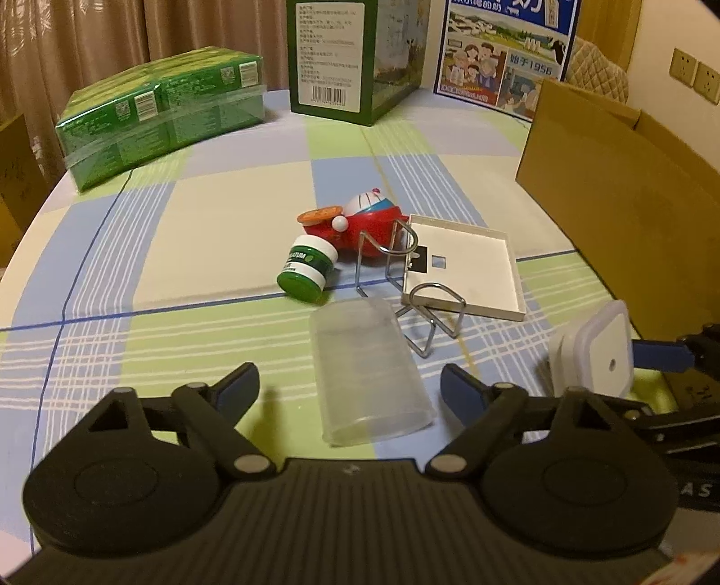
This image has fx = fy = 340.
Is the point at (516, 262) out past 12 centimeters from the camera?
yes
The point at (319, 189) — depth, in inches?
It's 11.8 inches away.
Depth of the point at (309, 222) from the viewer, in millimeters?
Approximately 216 millimeters.
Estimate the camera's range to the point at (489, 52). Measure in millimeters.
Depth: 433 millimeters.
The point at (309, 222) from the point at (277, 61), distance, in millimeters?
Roughly 1229 millimeters.
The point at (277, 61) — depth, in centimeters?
107.7 centimeters from the camera.
